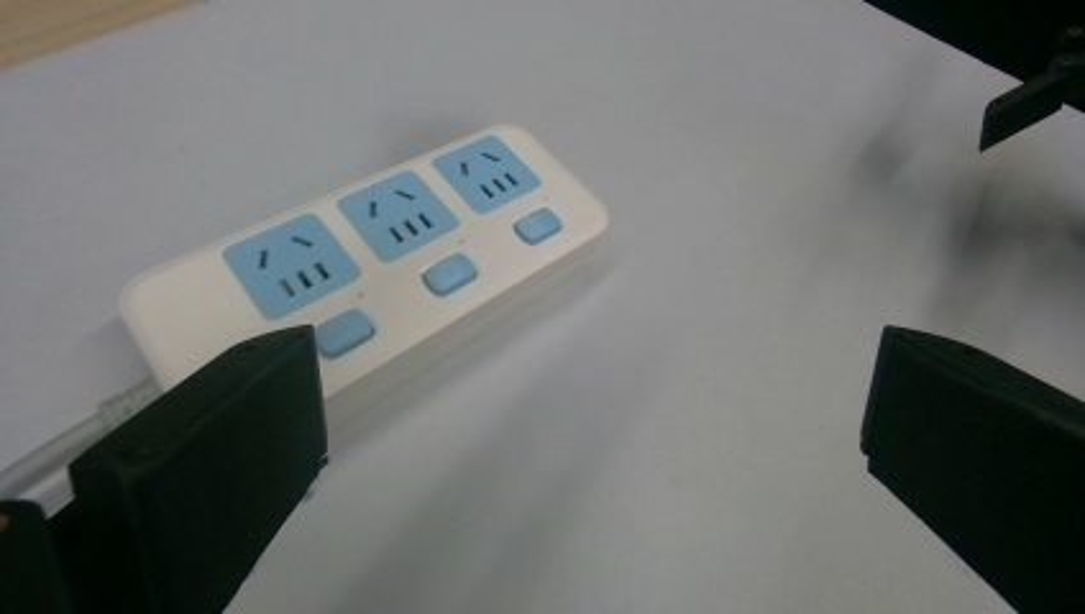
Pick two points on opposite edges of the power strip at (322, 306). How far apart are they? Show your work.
Physical size ≈ 16.6 cm
Edges: (158, 378), (590, 192)
Size in the image = √((590 - 158)² + (378 - 192)²) = 470 px
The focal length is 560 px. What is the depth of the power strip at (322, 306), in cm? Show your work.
Distance from the camera = focal length · physical size / size in the image = 560 · 16.6 / 470 = 19.8 cm
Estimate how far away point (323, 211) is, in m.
0.201
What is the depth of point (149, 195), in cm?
22.4
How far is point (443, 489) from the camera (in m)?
0.186
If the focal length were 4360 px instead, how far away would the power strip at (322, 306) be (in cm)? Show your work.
Distance from the camera = focal length · physical size / size in the image = 4360 · 16.6 / 470 = 154.0 cm
